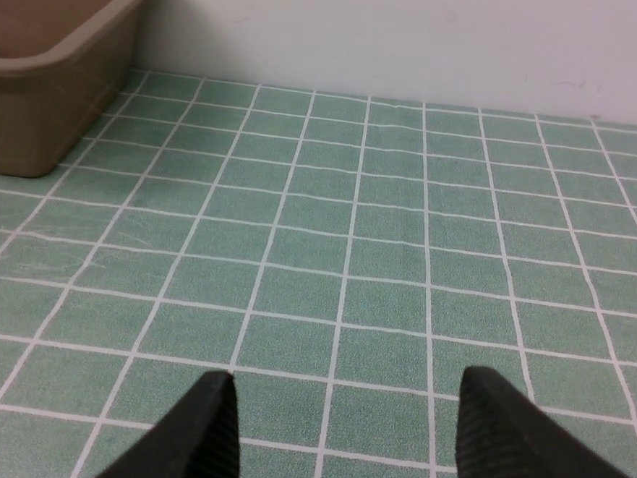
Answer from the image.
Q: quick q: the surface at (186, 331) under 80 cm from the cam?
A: Yes
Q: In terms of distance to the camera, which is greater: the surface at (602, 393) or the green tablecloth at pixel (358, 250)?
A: The green tablecloth at pixel (358, 250)
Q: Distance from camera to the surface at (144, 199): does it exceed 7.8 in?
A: Yes
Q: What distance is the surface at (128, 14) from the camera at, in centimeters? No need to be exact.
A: 46 cm
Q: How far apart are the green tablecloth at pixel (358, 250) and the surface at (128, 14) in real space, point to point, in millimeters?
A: 229 mm
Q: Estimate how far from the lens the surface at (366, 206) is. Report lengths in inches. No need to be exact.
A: 18 in
